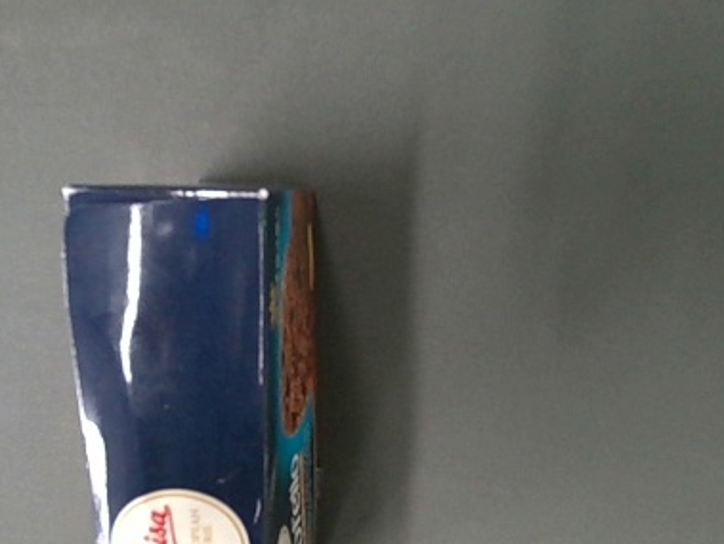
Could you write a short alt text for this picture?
A glossy dark blue package with a teal and brown side, partly cut off at the bottom, against a plain grey surface.

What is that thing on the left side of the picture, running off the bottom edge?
A dark blue packaged box, apparently food

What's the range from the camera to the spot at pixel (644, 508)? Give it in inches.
It's roughly 10.5 in from the lens.

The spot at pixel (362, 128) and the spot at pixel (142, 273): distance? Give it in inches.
I get 5.3 in.

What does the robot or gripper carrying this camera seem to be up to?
No action is clearly visible, though the camera may be viewing the item before it gets picked up.

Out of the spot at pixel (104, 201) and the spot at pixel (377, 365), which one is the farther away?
The spot at pixel (377, 365) is farther.

